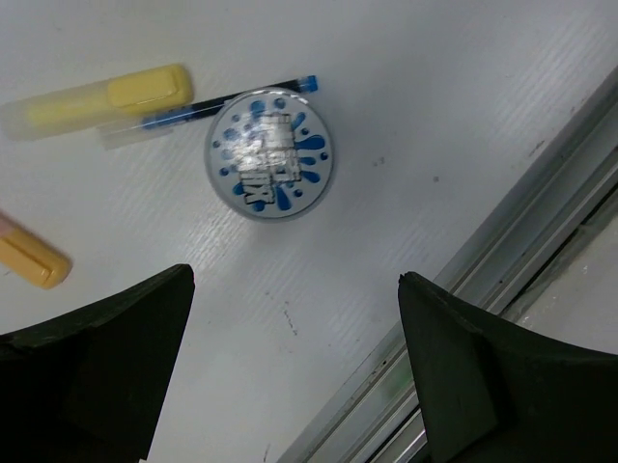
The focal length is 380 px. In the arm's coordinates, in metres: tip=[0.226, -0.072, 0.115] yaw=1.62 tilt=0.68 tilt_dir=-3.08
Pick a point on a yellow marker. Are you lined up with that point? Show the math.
Yellow marker: at (37, 262)
Going straight down, the gripper lands at: (302, 227)
Offset right in the picture ≈ -0.174 m
Offset up in the picture ≈ -0.022 m
Picture right, in the arm's axes = (cos(yaw), sin(yaw)) = (cos(1.62), sin(1.62)) = (-0.049, 0.999)
Picture up, in the arm's axes = (-sin(yaw), cos(yaw)) = (-0.999, -0.049)
Move = offset right × picture right + offset up × picture up = -0.174 × (-0.049, 0.999) + (-0.022) × (-0.999, -0.049) = (0.031, -0.173) m
Goal = tip + move = (0.226, -0.072) + (0.031, -0.173) = (0.257, -0.245) m
Distance to move = √(0.031² + (-0.173)²) = 0.176 m
Lined up (within 0.02 m)? 0.176 ≥ 0.02, so no
